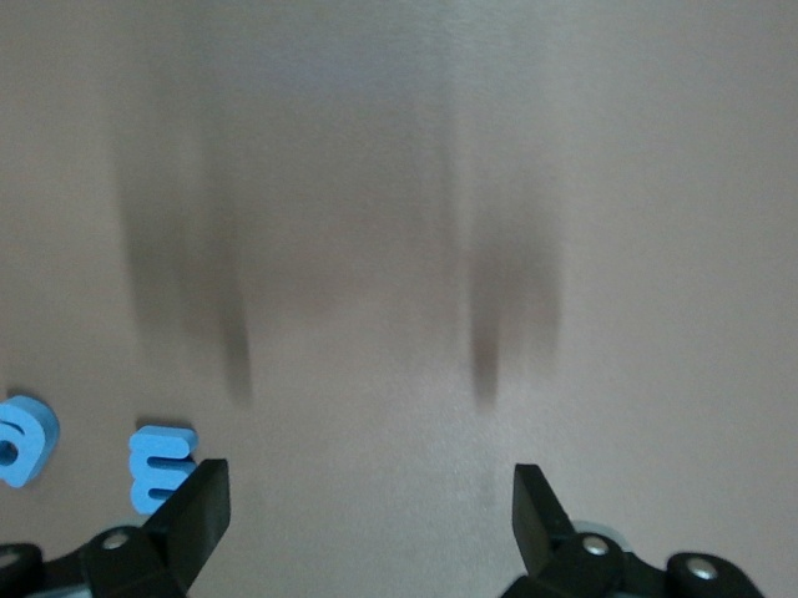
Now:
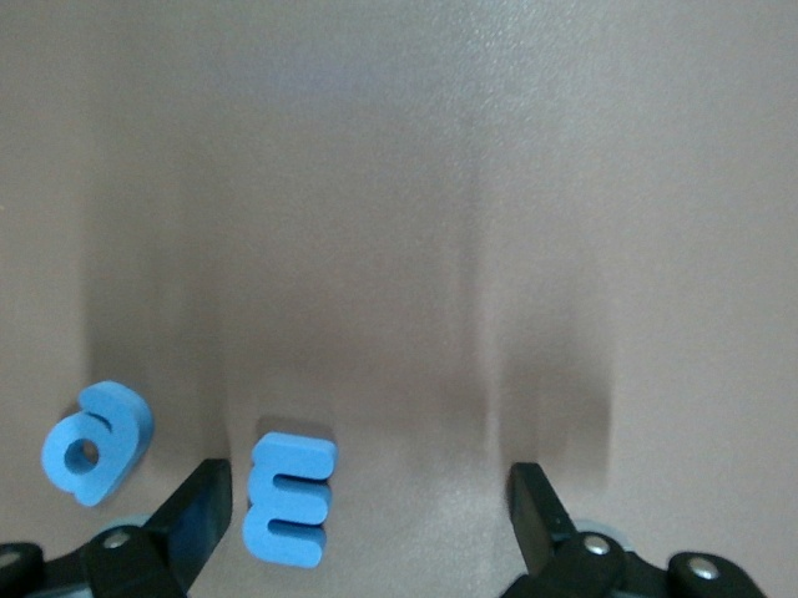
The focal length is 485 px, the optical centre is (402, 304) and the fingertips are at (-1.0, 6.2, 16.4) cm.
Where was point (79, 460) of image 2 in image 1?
[7, 455]
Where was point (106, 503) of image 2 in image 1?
[33, 484]
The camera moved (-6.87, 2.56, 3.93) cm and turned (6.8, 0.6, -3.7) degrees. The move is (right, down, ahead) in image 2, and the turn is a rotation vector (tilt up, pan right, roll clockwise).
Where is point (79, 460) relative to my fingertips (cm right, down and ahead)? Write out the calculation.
Match in image 1: (7, 455)
Lens distortion: small
With the camera's turn undone = (7, 455) rotated by (-6.8, -0.6, 3.7) degrees = (-30, 495)
Parallax in x = -30 - 79 = -109 px
Pixels from centre = -30 - 402 = -432 px
Depth = (focal length · move right - pixels from centre · move ahead) / parallax = (485 · (-6.87) - (-432) · 3.93) / (-109) = (-3331.95 - (-1697.76)) / (-109) = -1634.19 / (-109) = 15.0 cm
Right of the camera = (x - centre x) · depth / focal length = (79 - 402) · 15.0 / 485 = -10.0 cm
Down from the camera = (y - centre y) · depth / focal length = (460 - 304) · 15.0 / 485 = 4.8 cm
Offset = (right, down, depth) - fingertips = (-10.0, 4.8, 15.0) - (-1.0, 6.2, 16.4) = (-9.0, -1.4, -1.4) cm
Would closing now pinch that exact spot? no
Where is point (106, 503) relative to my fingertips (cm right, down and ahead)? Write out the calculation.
Match in image 1: (33, 484)
Lens distortion: small
With the camera's turn undone = (33, 484) rotated by (-6.8, -0.6, 3.7) degrees = (-8, 528)
Parallax in x = -8 - 106 = -114 px
Pixels from centre = -8 - 402 = -410 px
Depth = (focal length · move right - pixels from centre · move ahead) / parallax = (485 · (-6.87) - (-410) · 3.93) / (-114) = (-3331.95 - (-1611.3)) / (-114) = -1720.65 / (-114) = 15.1 cm
Right of the camera = (x - centre x) · depth / focal length = (106 - 402) · 15.1 / 485 = -9.2 cm
Down from the camera = (y - centre y) · depth / focal length = (503 - 304) · 15.1 / 485 = 6.2 cm
Offset = (right, down, depth) - fingertips = (-9.2, 6.2, 15.1) - (-1.0, 6.2, 16.4) = (-8.2, 0.0, -1.3) cm
Would closing now pinch that exact spot? no
